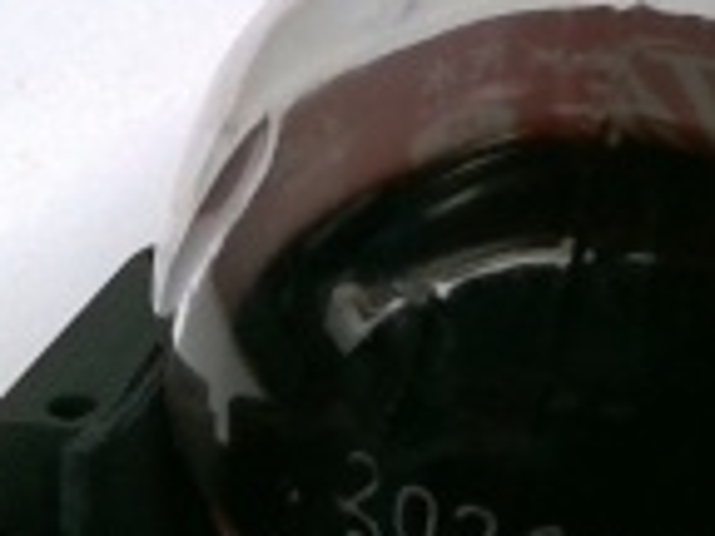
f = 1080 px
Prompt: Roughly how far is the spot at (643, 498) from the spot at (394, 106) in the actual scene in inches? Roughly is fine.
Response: 1 inch

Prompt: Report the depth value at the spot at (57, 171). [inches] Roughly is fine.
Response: 11 inches

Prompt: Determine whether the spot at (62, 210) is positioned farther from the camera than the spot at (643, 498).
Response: Yes

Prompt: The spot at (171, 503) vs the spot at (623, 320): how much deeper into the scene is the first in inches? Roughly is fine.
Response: 1 inch

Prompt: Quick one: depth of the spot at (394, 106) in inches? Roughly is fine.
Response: 3 inches

